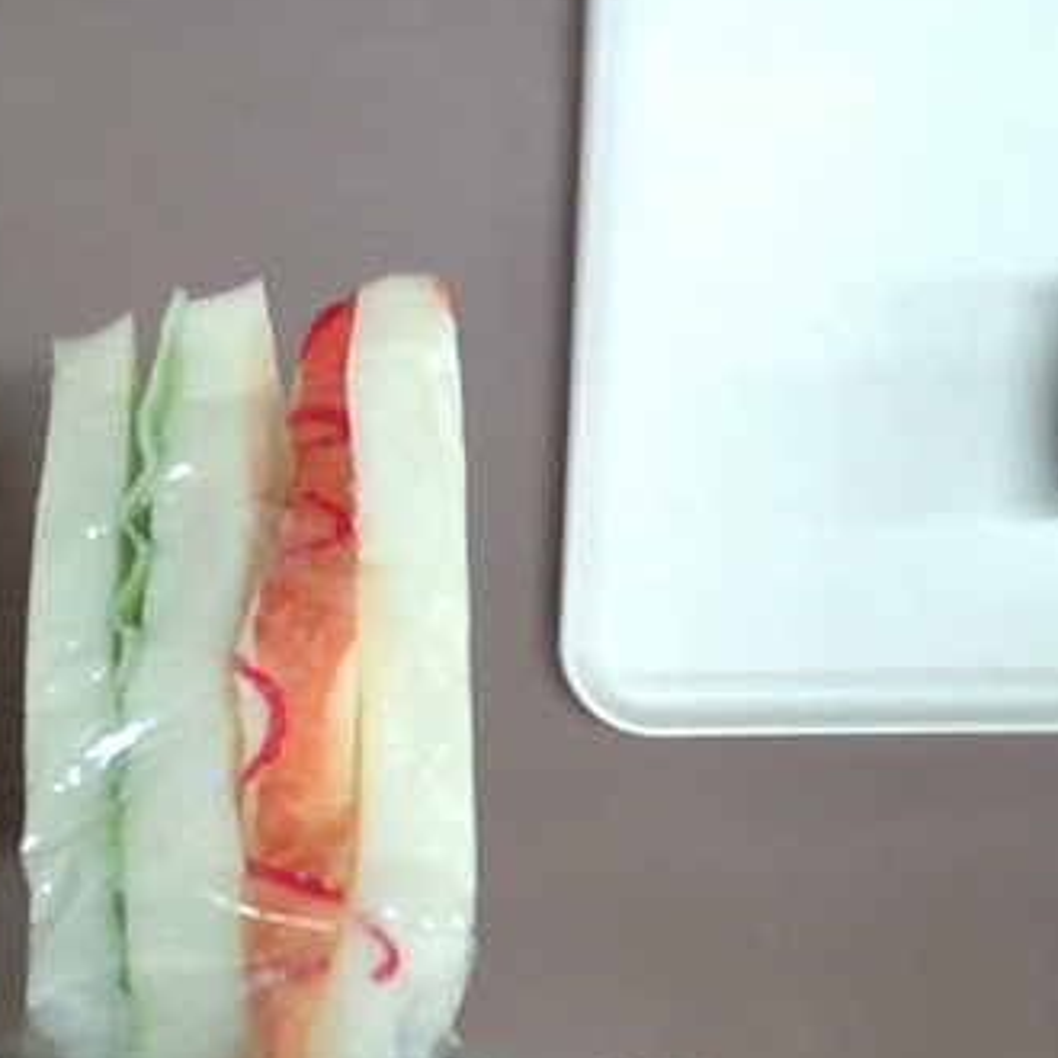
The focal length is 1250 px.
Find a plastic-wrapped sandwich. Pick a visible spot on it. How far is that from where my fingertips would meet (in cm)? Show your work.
Where the fingertips would meet: pixel (330, 979), depth ≈ 16.3 cm
Plastic-wrapped sandwich: pixel (254, 838), depth ≈ 11.5 cm
Forward = object depth - fingertip depth = 11.5 - 16.3 = -4.8 cm
Right of the fingertips ≈ -0.3 cm
Down from the fingertips ≈ -2.9 cm
Straight-line distance = √(forward² + right² + down²) = √((-4.8)² + (-0.3)² + (-2.9)²) = 5.6 cm
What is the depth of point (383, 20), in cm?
36.0
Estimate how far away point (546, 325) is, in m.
0.386
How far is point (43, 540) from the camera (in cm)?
13.9
